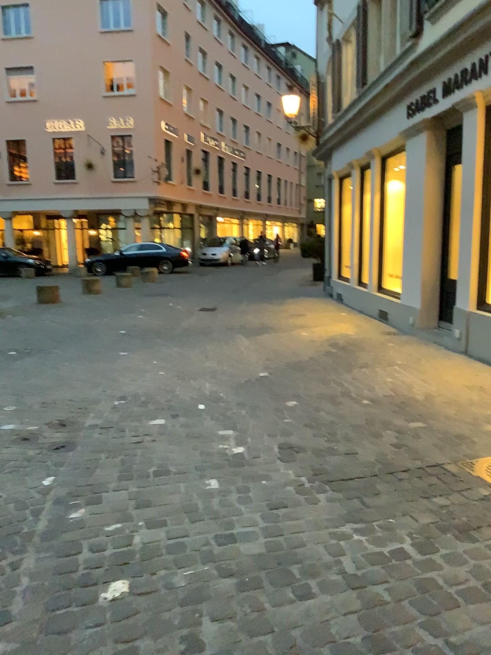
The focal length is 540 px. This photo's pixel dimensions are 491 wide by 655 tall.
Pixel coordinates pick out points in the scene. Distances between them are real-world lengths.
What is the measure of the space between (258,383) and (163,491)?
2.18 meters

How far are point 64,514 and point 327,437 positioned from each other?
1.70 metres

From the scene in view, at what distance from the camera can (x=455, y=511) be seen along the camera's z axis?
252 cm

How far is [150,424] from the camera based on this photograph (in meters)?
3.90

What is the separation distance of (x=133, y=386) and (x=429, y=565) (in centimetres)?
331

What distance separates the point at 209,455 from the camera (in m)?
3.33

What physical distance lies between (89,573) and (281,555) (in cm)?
77

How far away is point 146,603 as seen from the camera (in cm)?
197

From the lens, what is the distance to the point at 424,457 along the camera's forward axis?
3.14m

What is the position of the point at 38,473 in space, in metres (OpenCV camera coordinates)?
(-1.18, 0.88, 3.11)

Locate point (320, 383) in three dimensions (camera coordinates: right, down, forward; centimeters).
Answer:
(67, 56, 481)

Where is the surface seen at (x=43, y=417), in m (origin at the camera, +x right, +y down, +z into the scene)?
(-1.53, 0.73, 4.11)

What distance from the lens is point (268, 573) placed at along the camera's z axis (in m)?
2.12

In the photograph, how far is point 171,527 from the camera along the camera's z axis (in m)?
2.48

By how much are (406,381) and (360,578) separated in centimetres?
289

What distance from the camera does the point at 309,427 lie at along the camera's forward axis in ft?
12.3

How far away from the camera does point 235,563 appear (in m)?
2.19
